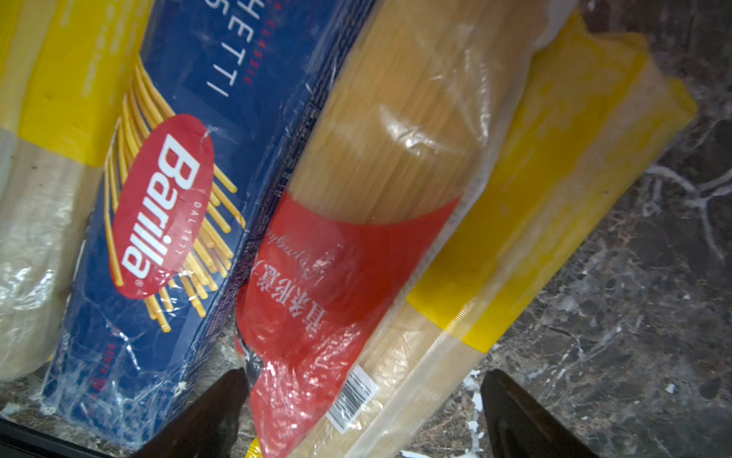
Question: Distance, the spot at x=264, y=35 to the spot at x=222, y=20? Measure in inches. Answer in JSON.
Answer: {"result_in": 0.6}

Question: If I'm looking through this camera, how far away is the spot at x=264, y=35? Measure in inches. Answer in JSON.
Answer: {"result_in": 3.8}

Question: From the camera, how far is the spot at x=147, y=354? Measure in inches. Answer in JSON.
Answer: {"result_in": 5.0}

